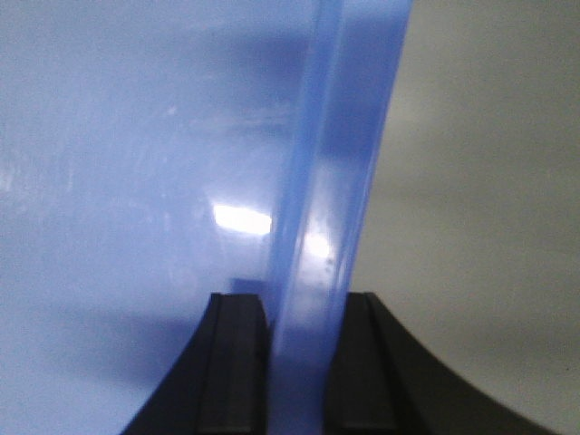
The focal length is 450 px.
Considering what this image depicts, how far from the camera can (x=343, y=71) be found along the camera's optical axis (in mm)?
98

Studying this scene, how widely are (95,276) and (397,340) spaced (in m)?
0.109

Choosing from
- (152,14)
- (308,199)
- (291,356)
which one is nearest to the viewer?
(291,356)

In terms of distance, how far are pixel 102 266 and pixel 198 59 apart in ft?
0.253

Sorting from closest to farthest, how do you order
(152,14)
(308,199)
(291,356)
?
(291,356), (308,199), (152,14)

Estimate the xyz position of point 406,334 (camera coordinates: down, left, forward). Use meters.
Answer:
(0.026, -0.023, 0.089)

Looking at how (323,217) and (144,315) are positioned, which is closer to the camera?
(323,217)

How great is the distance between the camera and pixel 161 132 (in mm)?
150

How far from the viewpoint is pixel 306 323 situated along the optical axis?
9.2 centimetres

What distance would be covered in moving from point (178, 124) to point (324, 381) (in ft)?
0.324

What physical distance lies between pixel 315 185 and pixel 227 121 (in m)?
0.061

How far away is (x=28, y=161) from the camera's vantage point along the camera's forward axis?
5.88 inches

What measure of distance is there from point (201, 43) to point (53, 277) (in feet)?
0.305

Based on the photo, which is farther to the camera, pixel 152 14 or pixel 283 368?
pixel 152 14

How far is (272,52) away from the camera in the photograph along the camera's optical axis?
146 millimetres

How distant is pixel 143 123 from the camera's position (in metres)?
0.150

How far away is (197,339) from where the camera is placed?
3.54 inches

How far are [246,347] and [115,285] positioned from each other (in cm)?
8.4

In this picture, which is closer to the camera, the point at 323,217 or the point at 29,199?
the point at 323,217

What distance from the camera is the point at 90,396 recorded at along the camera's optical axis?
0.508ft

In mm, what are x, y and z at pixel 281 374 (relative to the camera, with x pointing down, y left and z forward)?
(35, 2, 91)

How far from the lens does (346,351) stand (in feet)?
0.284

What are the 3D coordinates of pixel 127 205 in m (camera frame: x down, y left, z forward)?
(0.001, 0.055, 0.152)
